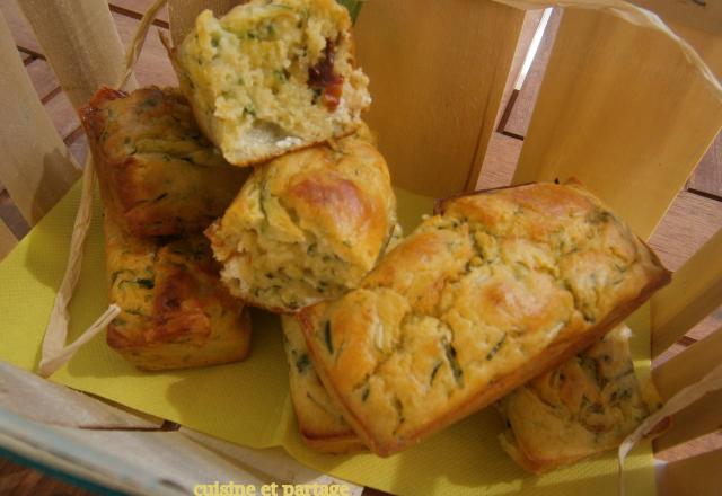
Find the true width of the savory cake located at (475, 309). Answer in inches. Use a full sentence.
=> From the image, the width of the savory cake located at (475, 309) is estimated at 1.9 inches.
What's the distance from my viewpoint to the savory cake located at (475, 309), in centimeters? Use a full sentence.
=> The camera sees the savory cake located at (475, 309) at a depth of 21.7 centimeters.
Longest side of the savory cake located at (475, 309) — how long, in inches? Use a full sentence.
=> Based on the photo, the length of the savory cake located at (475, 309) is estimated at 3.4 inches.
